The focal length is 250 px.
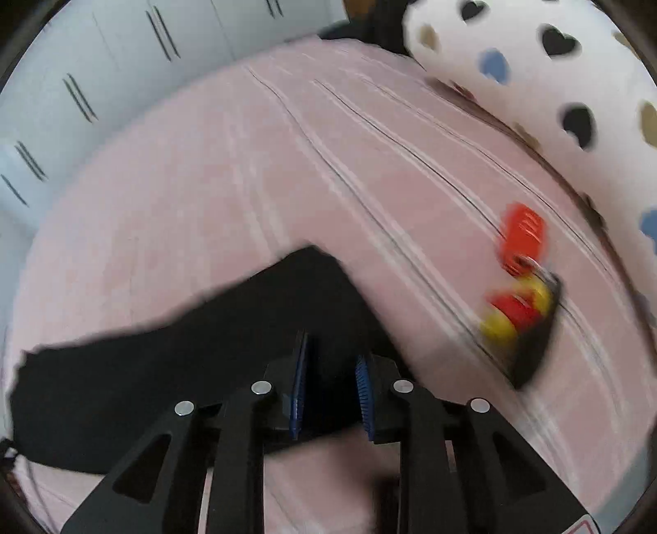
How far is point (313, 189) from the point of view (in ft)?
0.809

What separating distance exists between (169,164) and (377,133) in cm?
35.2

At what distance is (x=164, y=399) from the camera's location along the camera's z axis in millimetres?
146

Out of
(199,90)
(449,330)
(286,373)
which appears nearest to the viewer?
(286,373)

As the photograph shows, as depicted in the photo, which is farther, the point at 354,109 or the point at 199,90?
the point at 199,90

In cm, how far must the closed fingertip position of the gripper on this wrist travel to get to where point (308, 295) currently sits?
5.5

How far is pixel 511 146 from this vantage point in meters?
0.251

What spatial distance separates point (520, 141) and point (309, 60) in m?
0.637

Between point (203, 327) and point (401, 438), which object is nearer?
point (401, 438)

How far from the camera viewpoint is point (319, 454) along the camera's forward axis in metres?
0.131

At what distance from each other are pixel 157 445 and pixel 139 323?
0.697 feet

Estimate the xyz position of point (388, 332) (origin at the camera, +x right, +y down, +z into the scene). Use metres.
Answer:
(0.038, 0.037, 0.165)

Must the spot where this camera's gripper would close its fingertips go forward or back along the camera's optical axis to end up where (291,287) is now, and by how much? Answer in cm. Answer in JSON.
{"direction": "forward", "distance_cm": 5.4}

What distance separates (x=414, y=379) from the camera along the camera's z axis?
0.478 ft

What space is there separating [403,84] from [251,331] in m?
0.495

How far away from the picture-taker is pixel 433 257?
7.44 inches

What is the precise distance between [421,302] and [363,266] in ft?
0.169

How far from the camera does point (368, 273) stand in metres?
0.191

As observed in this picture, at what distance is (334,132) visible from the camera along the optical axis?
30.1 centimetres

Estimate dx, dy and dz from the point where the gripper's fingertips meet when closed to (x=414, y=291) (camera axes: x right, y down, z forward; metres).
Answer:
(0.059, -0.026, 0.049)

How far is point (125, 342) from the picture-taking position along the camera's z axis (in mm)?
182

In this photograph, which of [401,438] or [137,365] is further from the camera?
[137,365]

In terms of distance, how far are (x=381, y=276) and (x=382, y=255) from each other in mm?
19

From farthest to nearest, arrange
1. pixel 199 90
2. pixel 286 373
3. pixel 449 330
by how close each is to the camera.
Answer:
pixel 199 90 > pixel 449 330 > pixel 286 373

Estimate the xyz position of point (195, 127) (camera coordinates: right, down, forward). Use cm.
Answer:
(-29.1, -32.0, 41.8)

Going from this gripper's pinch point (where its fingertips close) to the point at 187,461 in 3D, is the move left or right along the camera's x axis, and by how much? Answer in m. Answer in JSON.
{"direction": "left", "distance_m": 0.039}

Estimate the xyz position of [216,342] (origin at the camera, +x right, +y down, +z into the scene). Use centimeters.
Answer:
(-8.3, 4.7, 16.7)
